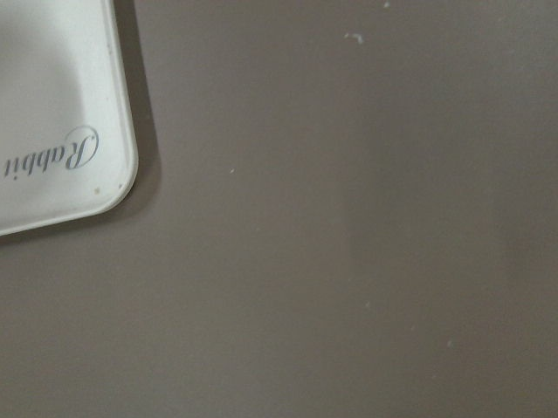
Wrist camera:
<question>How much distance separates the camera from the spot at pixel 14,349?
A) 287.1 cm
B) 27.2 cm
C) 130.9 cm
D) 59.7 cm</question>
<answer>B)</answer>
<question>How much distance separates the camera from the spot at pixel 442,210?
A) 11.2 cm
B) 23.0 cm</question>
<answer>B)</answer>
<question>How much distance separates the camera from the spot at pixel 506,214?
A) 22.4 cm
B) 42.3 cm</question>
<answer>A)</answer>
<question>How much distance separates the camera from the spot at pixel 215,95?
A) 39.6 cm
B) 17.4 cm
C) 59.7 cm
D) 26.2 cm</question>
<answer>D)</answer>
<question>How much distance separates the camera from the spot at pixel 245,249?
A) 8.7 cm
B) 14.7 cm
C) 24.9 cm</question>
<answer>C)</answer>
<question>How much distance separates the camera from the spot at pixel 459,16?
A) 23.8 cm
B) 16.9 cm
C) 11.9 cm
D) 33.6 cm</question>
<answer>A)</answer>
